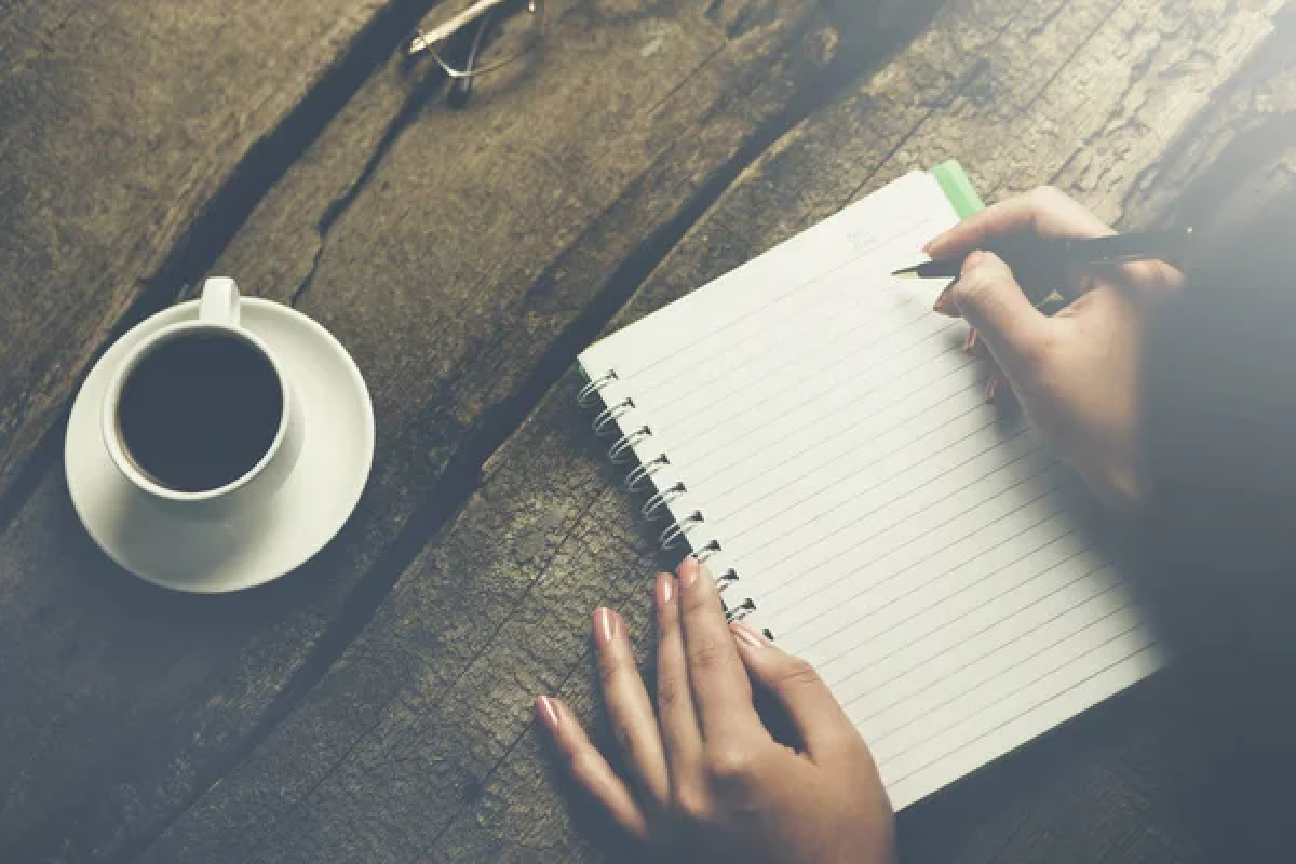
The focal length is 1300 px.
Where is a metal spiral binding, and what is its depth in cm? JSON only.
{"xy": [662, 491], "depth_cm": 54.4}
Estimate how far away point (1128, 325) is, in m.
0.548
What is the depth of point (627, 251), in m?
0.556
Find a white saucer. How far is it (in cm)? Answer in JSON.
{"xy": [292, 500], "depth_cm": 51.0}
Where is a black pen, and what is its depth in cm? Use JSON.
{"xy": [1061, 253], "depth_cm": 53.8}
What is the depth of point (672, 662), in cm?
53.9
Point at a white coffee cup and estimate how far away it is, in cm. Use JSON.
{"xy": [268, 459], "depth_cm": 47.2}
